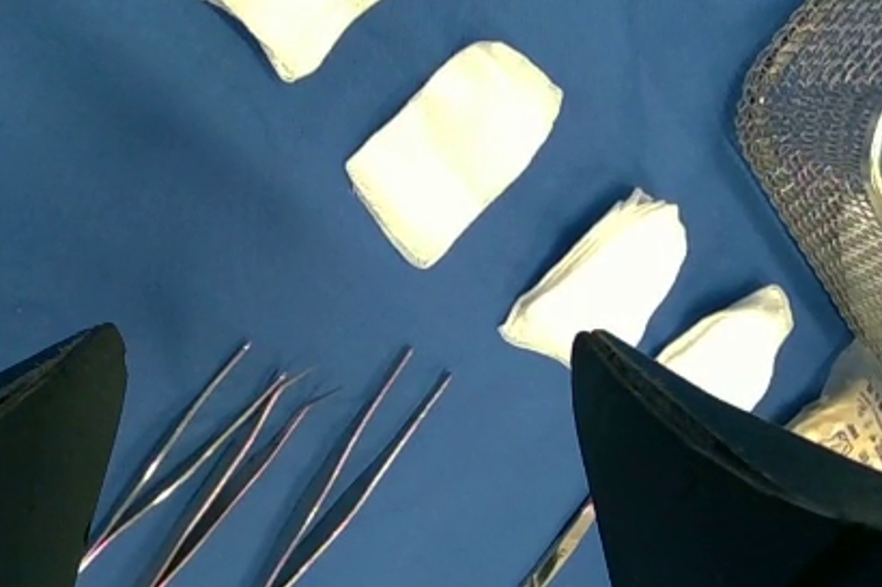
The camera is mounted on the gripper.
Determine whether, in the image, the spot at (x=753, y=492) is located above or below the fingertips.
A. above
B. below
B

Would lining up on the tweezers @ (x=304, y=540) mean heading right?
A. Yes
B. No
B

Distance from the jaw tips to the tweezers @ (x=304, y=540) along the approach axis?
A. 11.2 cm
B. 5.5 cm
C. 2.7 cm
C

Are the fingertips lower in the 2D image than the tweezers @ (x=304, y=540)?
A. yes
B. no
B

